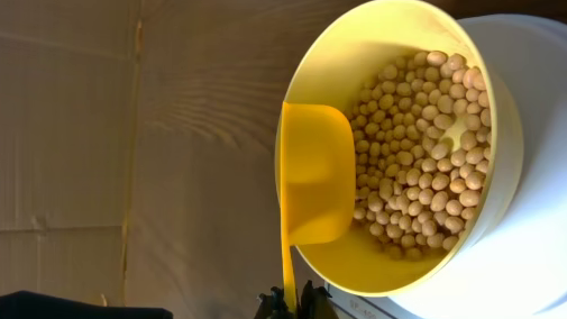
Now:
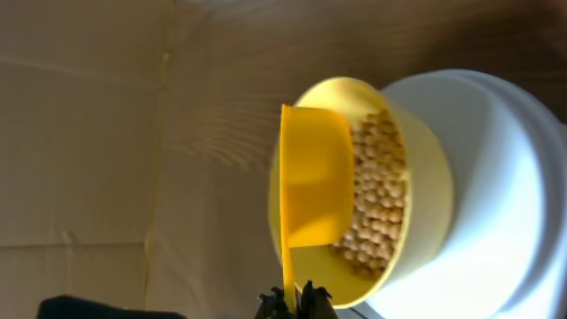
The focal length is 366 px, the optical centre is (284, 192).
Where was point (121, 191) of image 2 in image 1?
[94, 172]
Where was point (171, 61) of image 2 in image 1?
[145, 30]
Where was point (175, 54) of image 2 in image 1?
[150, 22]
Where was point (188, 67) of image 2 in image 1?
[164, 36]
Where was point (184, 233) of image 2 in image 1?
[164, 215]
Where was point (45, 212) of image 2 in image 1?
[9, 195]
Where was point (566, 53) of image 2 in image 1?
out of view
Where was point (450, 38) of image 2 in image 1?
out of view
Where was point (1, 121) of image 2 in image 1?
out of view
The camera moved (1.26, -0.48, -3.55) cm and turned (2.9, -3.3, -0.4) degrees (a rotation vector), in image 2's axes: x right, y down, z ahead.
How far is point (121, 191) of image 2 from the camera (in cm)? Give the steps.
Match in image 1: (94, 172)
Lens distortion: small
Without the rotation = (94, 172) rotated by (-2.9, 3.3, 0.4) degrees = (120, 190)
Disparity in x = 120 - 121 = -1 px, too small to triangulate
Depth by eye ~ 86.1 cm
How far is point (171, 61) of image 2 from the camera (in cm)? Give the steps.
Match in image 1: (145, 30)
Lens distortion: small
Without the rotation = (145, 30) rotated by (-2.9, 3.3, 0.4) degrees = (172, 54)
Disparity in y = 54 - 61 = -7 px, too small to triangulate
Depth by eye ~ 82.0 cm
